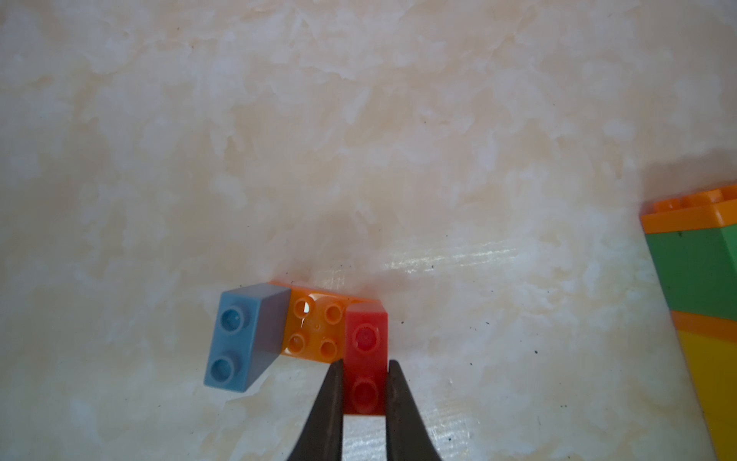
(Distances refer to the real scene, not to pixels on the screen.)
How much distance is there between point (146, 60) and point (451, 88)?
0.19 m

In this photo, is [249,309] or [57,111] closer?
[249,309]

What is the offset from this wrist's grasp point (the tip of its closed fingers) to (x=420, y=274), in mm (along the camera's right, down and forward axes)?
(32, -25, 47)

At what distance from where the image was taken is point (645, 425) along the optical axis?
13.1 centimetres

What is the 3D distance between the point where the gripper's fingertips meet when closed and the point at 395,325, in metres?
0.05

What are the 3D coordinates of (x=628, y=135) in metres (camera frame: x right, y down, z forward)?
(0.153, -0.049, 0.148)

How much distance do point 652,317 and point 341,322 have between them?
0.17 metres

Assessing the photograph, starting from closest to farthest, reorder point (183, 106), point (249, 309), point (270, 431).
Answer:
point (249, 309)
point (270, 431)
point (183, 106)

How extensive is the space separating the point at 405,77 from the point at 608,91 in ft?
0.39

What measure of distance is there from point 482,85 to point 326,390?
16.8cm

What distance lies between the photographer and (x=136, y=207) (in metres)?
0.15

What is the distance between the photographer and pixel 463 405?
0.13 metres

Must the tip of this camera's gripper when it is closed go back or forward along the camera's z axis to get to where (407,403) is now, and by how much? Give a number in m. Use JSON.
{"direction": "back", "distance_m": 0.024}

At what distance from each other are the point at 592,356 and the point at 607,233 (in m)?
0.06

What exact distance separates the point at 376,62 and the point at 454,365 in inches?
6.66

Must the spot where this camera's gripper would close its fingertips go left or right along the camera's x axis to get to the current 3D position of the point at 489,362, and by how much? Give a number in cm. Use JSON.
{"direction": "right", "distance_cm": 6.7}

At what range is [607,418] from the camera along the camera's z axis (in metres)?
0.13

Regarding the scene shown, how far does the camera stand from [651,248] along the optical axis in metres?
0.14

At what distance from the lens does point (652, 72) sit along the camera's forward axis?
0.499 ft

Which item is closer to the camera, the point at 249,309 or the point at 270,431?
the point at 249,309

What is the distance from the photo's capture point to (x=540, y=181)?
0.481 ft

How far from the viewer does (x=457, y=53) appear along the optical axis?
0.515 feet

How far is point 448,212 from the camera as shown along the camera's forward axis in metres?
0.15

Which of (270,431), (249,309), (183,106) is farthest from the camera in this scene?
(183,106)

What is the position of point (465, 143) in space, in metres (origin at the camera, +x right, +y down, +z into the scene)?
(0.060, -0.045, 0.150)

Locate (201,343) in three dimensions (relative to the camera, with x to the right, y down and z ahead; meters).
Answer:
(-0.089, 0.061, 0.141)

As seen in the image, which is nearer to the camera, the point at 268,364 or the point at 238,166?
the point at 268,364
